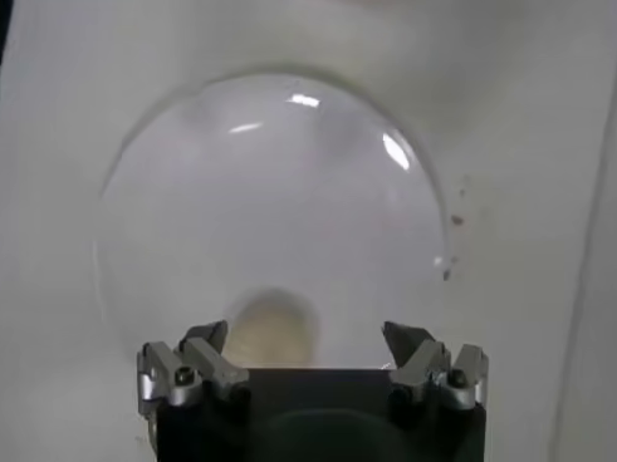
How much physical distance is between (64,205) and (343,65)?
0.942 feet

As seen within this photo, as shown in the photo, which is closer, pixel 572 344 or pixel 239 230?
pixel 239 230

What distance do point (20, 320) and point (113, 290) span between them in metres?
0.084

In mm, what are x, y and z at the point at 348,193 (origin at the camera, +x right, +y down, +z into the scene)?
(38, -35, 396)

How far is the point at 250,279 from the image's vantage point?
38.2 cm

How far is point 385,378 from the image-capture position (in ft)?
0.527

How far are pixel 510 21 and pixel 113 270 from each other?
0.458 m

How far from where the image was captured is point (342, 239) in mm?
397

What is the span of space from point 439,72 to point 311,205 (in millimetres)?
185

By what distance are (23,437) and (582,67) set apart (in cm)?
65.1

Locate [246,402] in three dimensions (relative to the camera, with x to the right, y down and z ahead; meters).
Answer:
(-0.022, 0.060, 0.143)

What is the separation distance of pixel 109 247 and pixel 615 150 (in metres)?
0.514

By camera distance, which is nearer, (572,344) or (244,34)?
(244,34)

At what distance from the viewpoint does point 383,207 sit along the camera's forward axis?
40.1 centimetres

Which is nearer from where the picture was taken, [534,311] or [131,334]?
[131,334]

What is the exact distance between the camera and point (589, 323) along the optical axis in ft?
1.429

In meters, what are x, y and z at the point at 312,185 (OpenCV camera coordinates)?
(0.003, -0.043, 0.390)

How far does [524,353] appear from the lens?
434mm

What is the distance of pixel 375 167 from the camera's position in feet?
1.306

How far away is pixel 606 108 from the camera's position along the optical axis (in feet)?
1.462

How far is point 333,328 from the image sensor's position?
1.302 ft
